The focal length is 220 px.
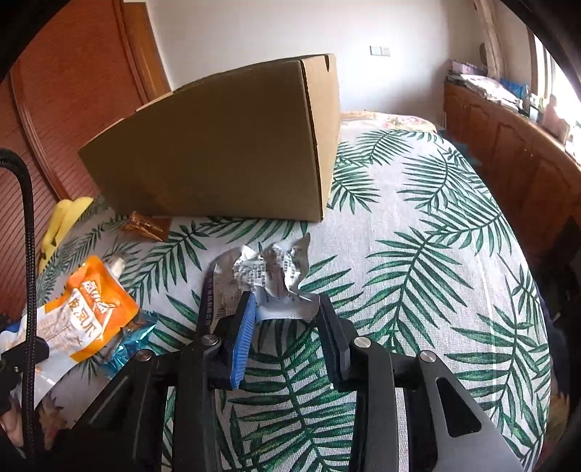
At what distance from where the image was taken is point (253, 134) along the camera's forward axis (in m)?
0.130

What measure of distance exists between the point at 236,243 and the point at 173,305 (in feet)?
0.233

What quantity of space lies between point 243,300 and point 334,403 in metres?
0.072

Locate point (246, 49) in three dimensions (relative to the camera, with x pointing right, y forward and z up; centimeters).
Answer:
(-31.6, 133.7, 159.0)

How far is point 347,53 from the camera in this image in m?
1.257

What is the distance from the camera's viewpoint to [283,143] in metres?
0.130

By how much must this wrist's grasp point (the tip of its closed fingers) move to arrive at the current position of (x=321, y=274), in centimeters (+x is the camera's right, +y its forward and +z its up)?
(2.3, 1.5, 1.4)

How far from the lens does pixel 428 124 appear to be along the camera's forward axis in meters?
0.878

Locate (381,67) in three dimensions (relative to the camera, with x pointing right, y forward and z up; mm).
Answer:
(789, 1278, 1399)

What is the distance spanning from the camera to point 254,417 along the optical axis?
0.089m

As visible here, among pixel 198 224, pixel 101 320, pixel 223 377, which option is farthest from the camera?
pixel 198 224

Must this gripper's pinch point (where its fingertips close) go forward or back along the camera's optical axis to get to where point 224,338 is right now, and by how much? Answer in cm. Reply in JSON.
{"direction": "back", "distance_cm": 5.1}

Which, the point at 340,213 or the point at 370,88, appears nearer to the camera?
the point at 340,213

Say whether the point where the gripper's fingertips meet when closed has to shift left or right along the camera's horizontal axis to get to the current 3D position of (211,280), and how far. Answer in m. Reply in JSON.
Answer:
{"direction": "left", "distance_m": 0.052}

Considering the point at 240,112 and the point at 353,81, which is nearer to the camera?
the point at 240,112

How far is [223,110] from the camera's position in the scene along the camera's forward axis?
0.391 feet

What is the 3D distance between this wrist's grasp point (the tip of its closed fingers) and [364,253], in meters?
0.064

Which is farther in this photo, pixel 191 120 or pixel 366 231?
pixel 366 231

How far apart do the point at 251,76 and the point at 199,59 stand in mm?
2142

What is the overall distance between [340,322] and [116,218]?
33.0 centimetres

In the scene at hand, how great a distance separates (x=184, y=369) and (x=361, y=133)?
0.332 meters

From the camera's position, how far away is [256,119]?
12.1 centimetres

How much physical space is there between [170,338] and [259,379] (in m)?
0.069

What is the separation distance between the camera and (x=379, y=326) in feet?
0.368

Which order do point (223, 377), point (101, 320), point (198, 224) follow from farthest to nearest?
point (198, 224) > point (101, 320) > point (223, 377)

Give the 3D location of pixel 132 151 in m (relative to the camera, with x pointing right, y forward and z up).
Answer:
(-0.141, 0.161, 0.083)

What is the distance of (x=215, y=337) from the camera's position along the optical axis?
3.01 inches
